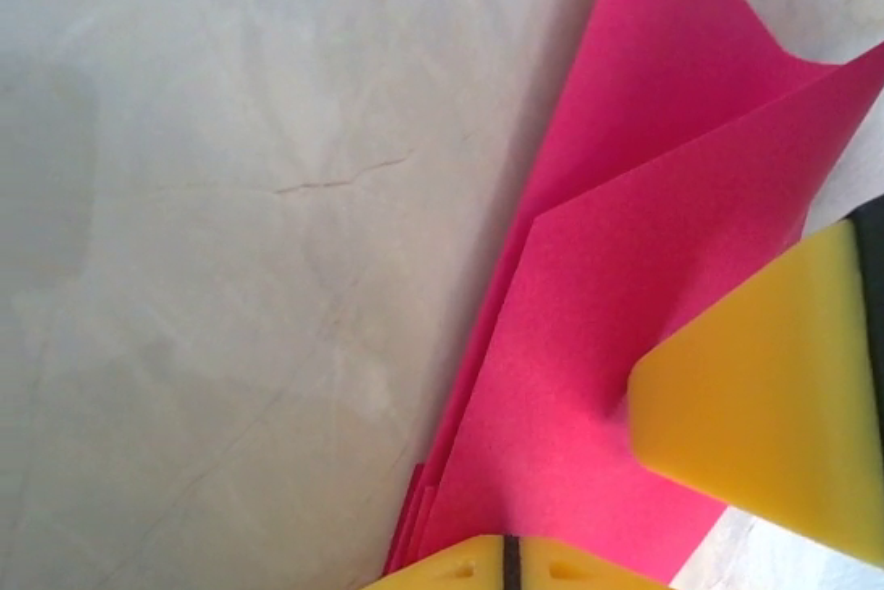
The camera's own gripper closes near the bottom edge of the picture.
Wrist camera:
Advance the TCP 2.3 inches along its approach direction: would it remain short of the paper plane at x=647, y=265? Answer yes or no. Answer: No
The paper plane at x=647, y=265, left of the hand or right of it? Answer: Right, no doubt.
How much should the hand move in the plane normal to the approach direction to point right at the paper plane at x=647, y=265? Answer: It's 0.9 inches to the right and 1.3 inches up.
